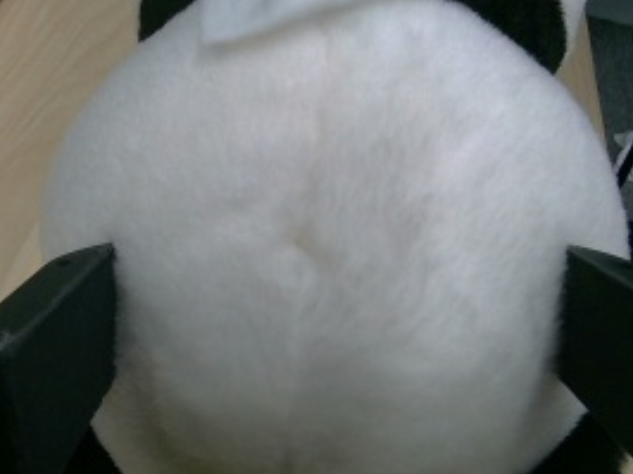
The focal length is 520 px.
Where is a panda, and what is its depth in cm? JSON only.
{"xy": [331, 263], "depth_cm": 7.9}
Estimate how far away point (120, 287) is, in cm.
8.9
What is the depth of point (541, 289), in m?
0.084
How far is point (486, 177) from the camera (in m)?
0.080
